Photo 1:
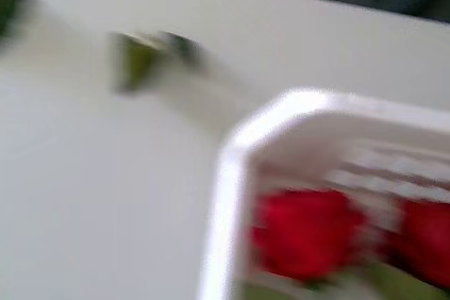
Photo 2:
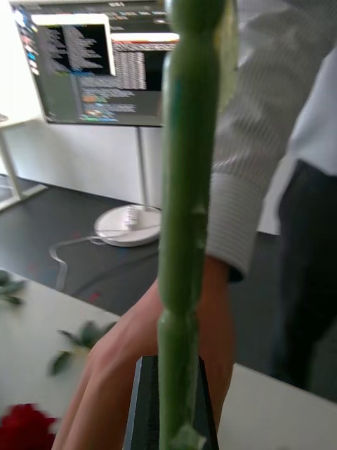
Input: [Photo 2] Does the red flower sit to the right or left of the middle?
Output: Left
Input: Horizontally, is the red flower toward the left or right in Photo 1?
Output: Right
